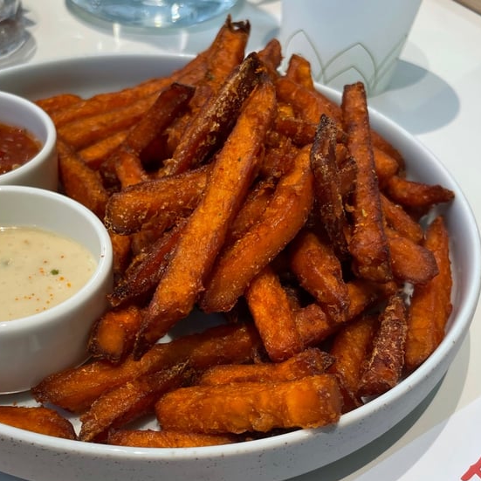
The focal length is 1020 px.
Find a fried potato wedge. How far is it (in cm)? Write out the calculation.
Location: (211, 219)
Edges: (140, 353), (271, 85)
Size in pixels = √((271 − 140)² + (353 − 85)²) = 298 px
Physical size ≈ 9.3 cm
Depth = focal length × physical size ÷ size in pixels = 1020 × 9.3 ÷ 298 = 31.8 cm
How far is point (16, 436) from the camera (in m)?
0.289
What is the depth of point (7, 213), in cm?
36.6
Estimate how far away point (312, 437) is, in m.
0.294
